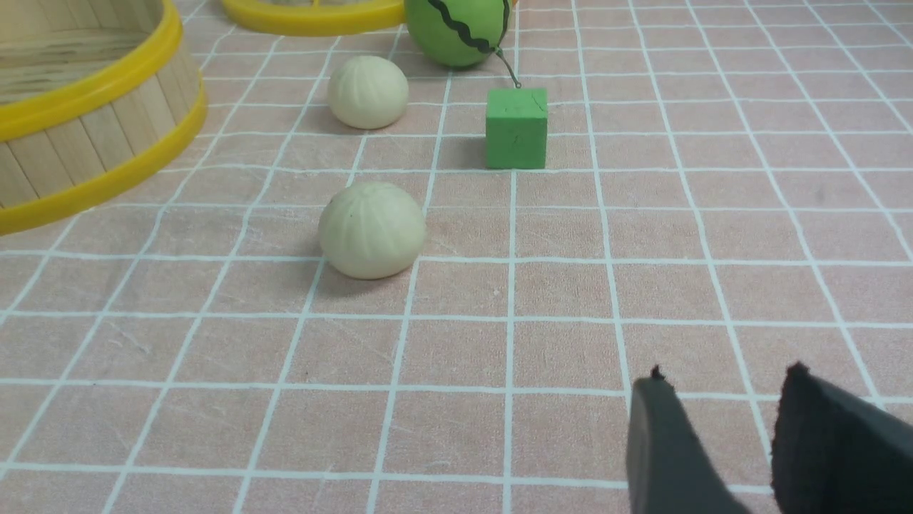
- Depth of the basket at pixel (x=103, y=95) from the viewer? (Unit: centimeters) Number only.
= 36.6
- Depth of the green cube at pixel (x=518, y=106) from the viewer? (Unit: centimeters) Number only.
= 38.5
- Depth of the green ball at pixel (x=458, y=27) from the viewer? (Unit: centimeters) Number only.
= 45.0
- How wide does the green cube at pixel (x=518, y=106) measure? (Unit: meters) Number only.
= 0.036
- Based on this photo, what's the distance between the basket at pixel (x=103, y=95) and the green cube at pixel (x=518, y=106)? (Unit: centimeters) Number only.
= 23.6
